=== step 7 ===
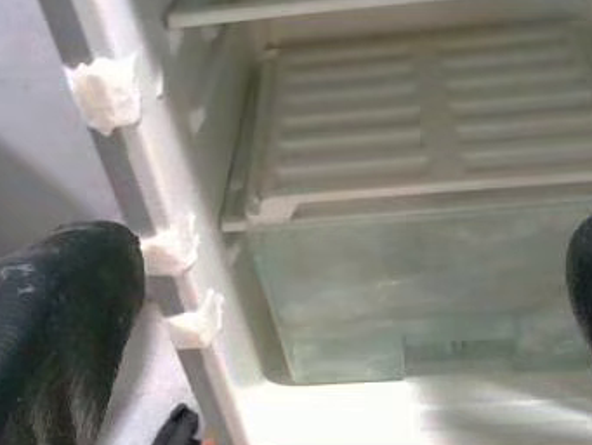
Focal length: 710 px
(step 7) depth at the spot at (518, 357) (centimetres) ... 67.7
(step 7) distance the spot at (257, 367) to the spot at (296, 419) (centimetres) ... 6.7
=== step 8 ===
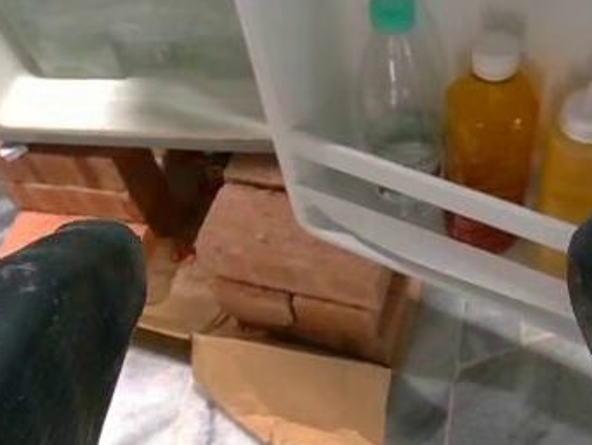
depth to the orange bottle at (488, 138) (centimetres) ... 45.8
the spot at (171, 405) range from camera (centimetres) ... 85.7
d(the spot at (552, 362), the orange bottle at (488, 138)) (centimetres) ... 44.3
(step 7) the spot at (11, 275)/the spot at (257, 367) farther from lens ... spot at (257, 367)
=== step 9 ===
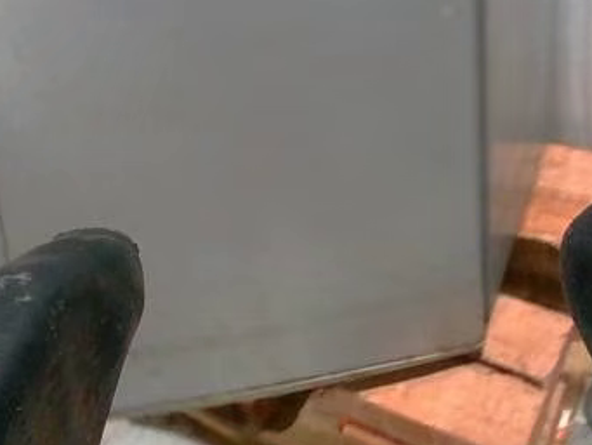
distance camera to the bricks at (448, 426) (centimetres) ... 70.4
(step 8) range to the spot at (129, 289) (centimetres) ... 9.7
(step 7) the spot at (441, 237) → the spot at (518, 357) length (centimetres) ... 18.4
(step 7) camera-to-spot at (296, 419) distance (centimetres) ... 68.5
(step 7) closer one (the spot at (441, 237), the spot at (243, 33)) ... spot at (441, 237)
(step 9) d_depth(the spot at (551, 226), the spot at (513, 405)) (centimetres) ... 12.2
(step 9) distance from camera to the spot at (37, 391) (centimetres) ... 6.6
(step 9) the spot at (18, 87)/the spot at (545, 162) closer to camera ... spot at (18, 87)
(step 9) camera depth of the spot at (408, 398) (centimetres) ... 73.4
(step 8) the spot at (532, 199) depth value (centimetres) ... 50.9
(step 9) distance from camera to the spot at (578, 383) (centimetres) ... 84.0
